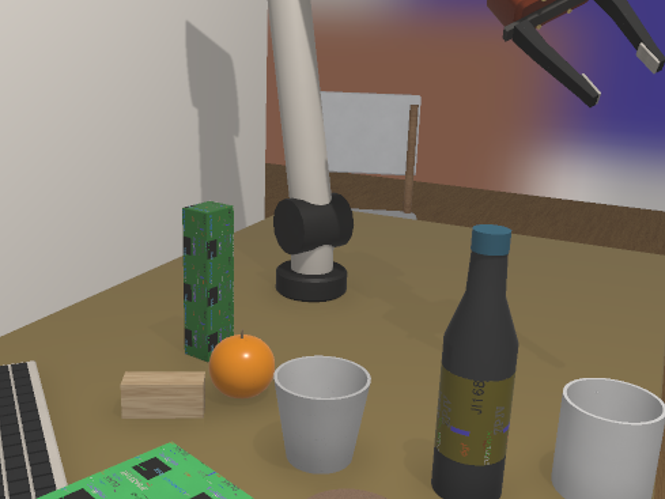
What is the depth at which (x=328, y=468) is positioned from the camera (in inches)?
26.48

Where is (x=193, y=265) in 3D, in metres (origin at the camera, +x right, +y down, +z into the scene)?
(-0.156, 0.018, 0.855)

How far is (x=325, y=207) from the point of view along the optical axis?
1.066 metres

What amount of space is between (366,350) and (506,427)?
0.318m

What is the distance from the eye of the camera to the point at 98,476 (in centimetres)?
54.1

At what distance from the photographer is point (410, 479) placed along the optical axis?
2.208ft

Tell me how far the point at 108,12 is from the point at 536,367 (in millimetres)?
798

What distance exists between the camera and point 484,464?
2.056 feet

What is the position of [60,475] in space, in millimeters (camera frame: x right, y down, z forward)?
(-226, 187, 631)

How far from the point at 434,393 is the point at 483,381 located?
231mm

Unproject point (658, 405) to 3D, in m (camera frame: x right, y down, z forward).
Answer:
(0.275, 0.132, 0.652)

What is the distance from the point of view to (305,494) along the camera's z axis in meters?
0.645

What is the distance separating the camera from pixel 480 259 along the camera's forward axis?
595mm

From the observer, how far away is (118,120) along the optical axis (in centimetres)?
120.2

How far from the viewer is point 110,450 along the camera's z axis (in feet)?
2.278
